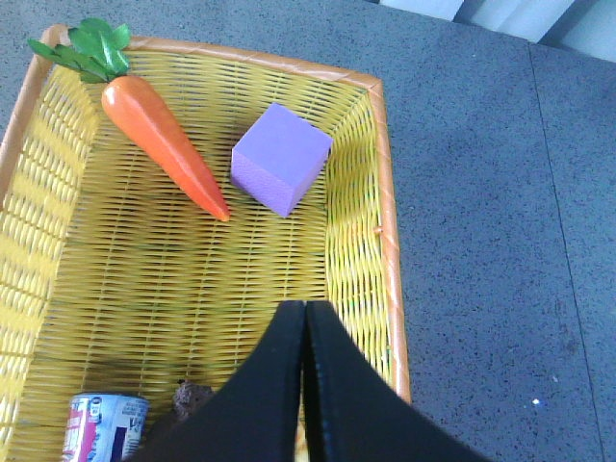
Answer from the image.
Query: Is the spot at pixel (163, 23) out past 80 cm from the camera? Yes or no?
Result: no
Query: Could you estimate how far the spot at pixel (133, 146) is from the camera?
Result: about 41.1 cm
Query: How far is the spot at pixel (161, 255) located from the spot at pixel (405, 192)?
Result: about 23.9 cm
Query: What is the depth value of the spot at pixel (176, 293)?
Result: about 37.4 cm
